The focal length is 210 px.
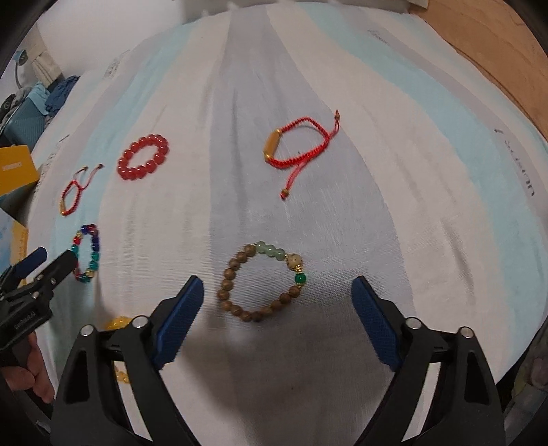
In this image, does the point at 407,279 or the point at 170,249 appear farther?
the point at 170,249

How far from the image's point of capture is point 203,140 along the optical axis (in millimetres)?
212

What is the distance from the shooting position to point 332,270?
0.148m

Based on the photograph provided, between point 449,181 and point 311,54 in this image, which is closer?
point 449,181

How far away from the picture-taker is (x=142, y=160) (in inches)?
8.23

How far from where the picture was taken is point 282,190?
176mm

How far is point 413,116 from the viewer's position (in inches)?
8.56

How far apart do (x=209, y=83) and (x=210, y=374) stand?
38.3 cm

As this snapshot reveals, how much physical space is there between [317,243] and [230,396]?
136mm

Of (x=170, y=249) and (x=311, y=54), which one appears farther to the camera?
(x=311, y=54)

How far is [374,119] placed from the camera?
21.2 cm

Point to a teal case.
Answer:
(24, 113)

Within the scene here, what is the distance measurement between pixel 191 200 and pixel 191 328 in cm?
11.0

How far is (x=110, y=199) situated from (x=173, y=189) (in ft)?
0.310

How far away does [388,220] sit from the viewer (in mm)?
160

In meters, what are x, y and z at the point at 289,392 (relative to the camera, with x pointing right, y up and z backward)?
(0.007, -0.119, -0.114)

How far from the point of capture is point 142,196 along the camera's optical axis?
186 millimetres

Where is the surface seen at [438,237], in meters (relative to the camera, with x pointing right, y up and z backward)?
(0.143, -0.012, -0.150)

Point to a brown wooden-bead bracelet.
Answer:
[263,283]
